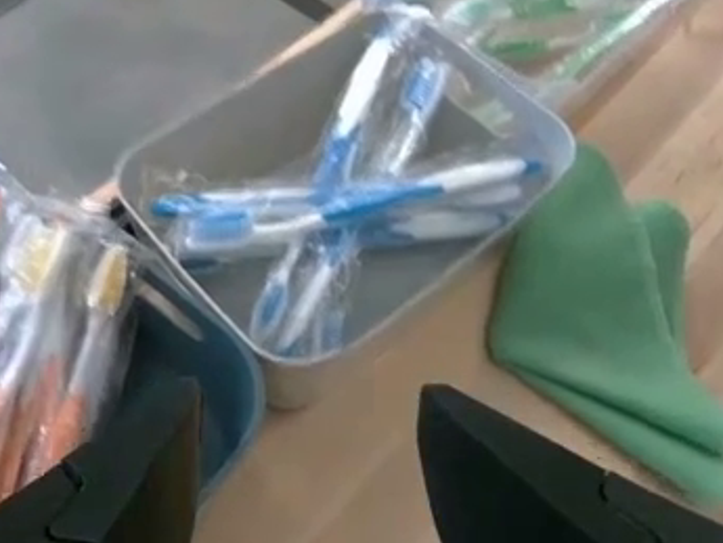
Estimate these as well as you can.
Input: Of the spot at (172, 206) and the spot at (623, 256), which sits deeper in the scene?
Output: The spot at (623, 256), I'd say.
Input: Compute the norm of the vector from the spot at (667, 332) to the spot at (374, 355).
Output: Somewhere around 6.2 in.
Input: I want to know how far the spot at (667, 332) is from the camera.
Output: It's about 15.3 in away.
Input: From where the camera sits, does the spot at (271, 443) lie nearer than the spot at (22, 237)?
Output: No
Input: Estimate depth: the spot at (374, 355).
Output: Estimated at 14.2 in.
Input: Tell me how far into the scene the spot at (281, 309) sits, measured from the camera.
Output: That's 12.8 in.
